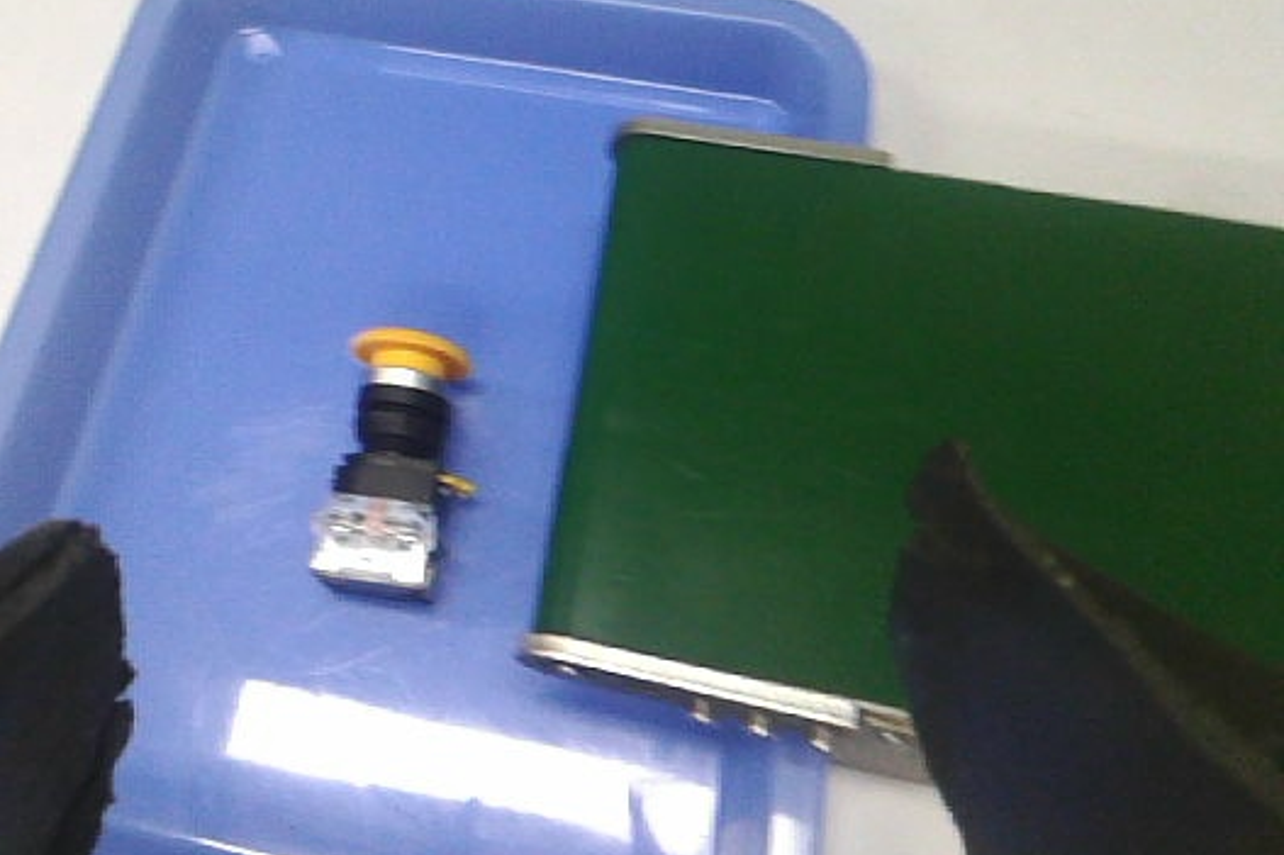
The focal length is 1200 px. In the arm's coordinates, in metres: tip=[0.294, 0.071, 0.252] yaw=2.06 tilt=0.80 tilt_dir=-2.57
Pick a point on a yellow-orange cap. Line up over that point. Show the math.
Yellow-orange cap: pixel (415, 349)
Going straight down, the gripper lands at: (542, 810)
Error right in the image ≈ -0.039 m
Error up in the image ≈ 0.127 m
Image right, in the arm's axes = (cos(yaw), sin(yaw)) = (cos(2.06), sin(2.06)) = (-0.470, 0.883)
Image up, in the arm's axes = (-sin(yaw), cos(yaw)) = (-0.883, -0.470)
Move = error right × image right + error up × image up = -0.039 × (-0.470, 0.883) + 0.127 × (-0.883, -0.470) = (-0.094, -0.094) m
Target = tip + move = (0.294, 0.071) + (-0.094, -0.094) = (0.200, -0.023) m
Length of the move = √((-0.094)² + (-0.094)²) = 0.133 m
Lined up to begin with (within 0.02 m)? 0.133 ≥ 0.02, so no
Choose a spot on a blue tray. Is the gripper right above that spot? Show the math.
Blue tray: pixel (349, 137)
Going straight down, the gripper lands at: (542, 810)
Error right in the image ≈ -0.071 m
Error up in the image ≈ 0.222 m
Image right, in the arm's axes = (cos(yaw), sin(yaw)) = (cos(2.06), sin(2.06)) = (-0.470, 0.883)
Image up, in the arm's axes = (-sin(yaw), cos(yaw)) = (-0.883, -0.470)
Move = error right × image right + error up × image up = -0.071 × (-0.470, 0.883) + 0.222 × (-0.883, -0.470) = (-0.163, -0.167) m
Target = tip + move = (0.294, 0.071) + (-0.163, -0.167) = (0.131, -0.096) m
Length of the move = √((-0.163)² + (-0.167)²) = 0.233 m
Lined up (within 0.02 m)? 0.233 ≥ 0.02, so no
